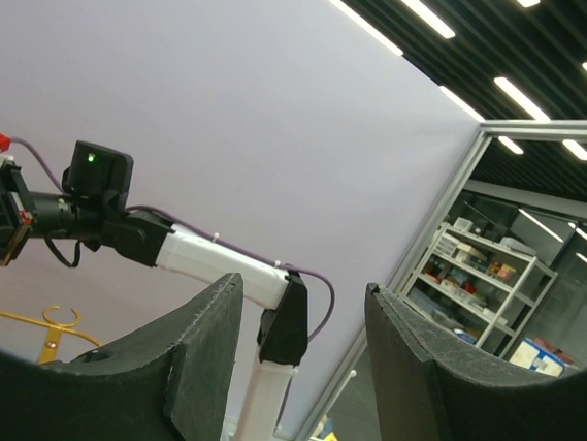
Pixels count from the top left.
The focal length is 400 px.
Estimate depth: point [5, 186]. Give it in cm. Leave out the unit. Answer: 46
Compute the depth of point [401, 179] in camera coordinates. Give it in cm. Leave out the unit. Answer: 94
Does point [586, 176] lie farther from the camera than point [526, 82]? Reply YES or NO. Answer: YES
